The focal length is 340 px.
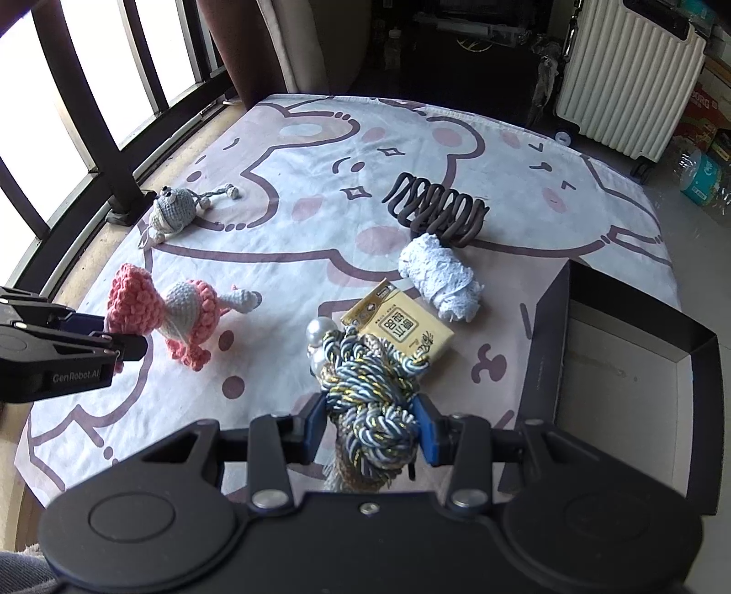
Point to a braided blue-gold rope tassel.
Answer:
(370, 393)

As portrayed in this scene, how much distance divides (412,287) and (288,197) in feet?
0.614

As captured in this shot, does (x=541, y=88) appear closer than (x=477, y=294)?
No

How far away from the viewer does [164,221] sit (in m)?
0.328

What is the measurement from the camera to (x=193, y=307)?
0.227 m

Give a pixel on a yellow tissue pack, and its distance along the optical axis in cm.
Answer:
[402, 327], 25.7 cm

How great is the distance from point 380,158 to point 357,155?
31 mm

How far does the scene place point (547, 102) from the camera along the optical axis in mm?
704

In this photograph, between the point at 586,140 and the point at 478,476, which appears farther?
the point at 586,140

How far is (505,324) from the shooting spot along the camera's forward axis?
28.6 centimetres

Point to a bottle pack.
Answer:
(699, 178)

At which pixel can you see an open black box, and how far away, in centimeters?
(635, 366), 26.0 centimeters

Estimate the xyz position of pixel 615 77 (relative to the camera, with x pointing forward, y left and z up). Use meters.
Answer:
(0.519, -0.607, 0.598)

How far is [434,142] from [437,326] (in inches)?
12.11

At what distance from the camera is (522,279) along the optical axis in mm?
309

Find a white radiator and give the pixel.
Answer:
(631, 78)

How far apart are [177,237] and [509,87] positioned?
79.3 cm

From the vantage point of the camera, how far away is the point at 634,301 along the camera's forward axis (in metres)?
0.233

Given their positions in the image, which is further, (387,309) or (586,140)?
(586,140)

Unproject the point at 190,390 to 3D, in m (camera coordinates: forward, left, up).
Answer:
(0.260, 0.157, -0.064)

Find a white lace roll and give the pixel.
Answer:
[441, 277]

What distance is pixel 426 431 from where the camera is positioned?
108 millimetres

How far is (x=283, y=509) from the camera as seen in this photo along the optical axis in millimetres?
52
